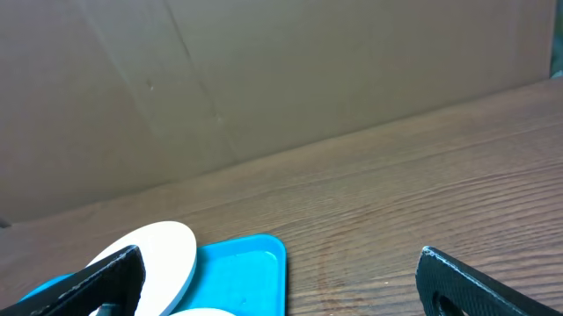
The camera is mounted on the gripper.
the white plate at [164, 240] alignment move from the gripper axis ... left: 17.1 cm, then down: 21.6 cm
